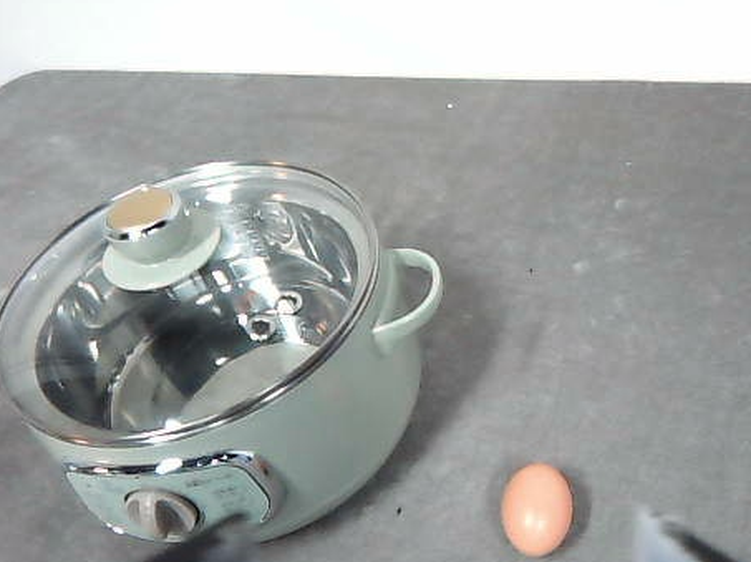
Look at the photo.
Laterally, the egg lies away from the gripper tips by 4.8 centimeters right.
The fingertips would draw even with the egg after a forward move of 26.7 centimeters.
